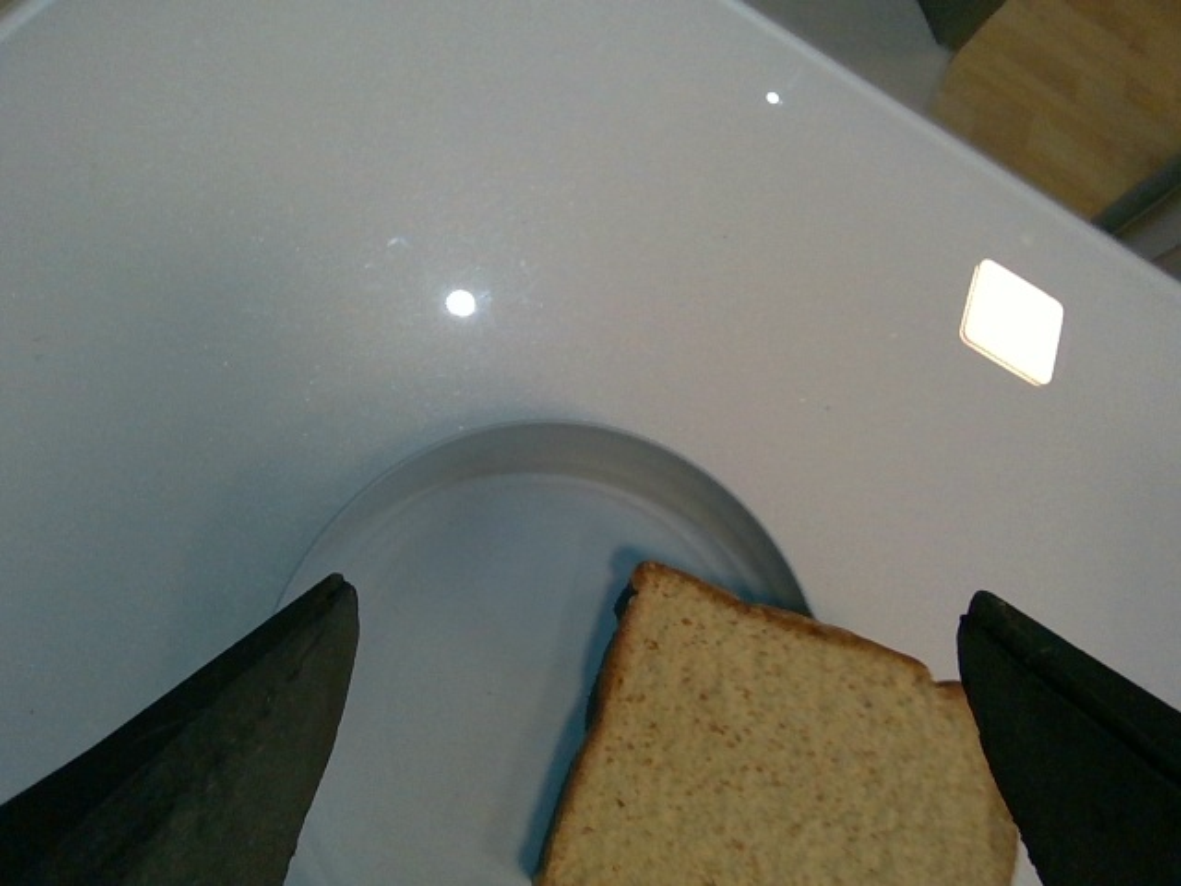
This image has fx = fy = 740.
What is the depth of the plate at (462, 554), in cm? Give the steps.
Actual size ≈ 17.8 cm
Edge pixels: (311, 817), (678, 458)
Apparent size = √((678 − 311)² + (817 − 458)²) = 513 px
Distance = focal length × actual size / apparent size = 740 × 17.8 / 513 = 25.7 cm
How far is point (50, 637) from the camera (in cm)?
23.2
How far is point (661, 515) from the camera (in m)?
0.30
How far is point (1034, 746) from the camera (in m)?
0.09
